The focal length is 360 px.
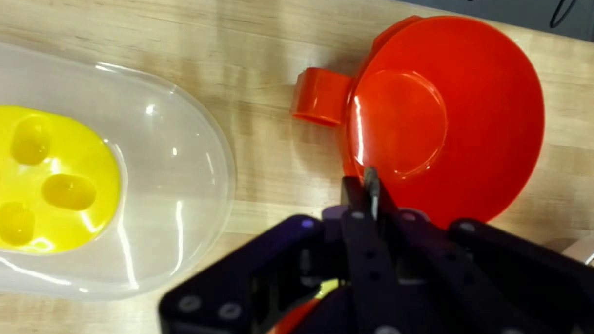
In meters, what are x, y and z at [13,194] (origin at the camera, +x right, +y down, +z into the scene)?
(-0.166, 0.016, 0.212)

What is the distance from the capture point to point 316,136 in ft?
0.950

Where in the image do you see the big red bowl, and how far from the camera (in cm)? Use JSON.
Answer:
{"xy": [442, 121], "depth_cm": 30.6}

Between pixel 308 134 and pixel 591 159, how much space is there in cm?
28.1

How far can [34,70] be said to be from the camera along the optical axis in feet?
0.796

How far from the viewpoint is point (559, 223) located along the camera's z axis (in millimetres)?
343

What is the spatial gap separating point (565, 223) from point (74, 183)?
0.417 metres

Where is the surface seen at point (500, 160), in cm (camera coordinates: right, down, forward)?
(14.8, -0.5, 26.0)

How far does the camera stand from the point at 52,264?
0.259 meters

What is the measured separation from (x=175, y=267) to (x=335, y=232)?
0.196 metres

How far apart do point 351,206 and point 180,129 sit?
6.78 inches

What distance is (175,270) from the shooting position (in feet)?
0.919

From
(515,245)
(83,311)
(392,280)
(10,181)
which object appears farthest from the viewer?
(83,311)

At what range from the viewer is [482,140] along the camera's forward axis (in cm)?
27.8

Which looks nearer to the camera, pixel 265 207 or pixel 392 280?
pixel 392 280

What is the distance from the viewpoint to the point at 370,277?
0.291ft

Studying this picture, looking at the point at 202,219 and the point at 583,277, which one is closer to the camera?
the point at 583,277

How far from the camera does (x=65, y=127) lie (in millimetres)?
215
